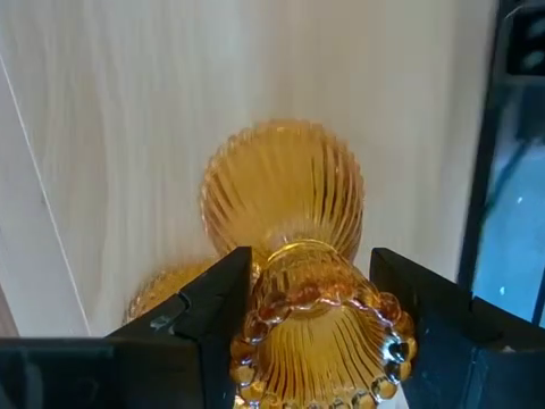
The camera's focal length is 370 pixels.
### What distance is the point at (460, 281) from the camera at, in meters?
It's roughly 0.316 meters from the lens.

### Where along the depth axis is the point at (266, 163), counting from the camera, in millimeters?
Its depth is about 138 millimeters.

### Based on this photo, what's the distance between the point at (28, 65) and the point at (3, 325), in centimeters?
Looks like 14.8 centimeters.

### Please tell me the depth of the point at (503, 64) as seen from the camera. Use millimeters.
Close to 239 millimeters.

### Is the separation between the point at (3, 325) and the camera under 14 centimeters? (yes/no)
No

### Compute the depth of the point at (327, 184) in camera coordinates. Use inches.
The depth is 5.0 inches.

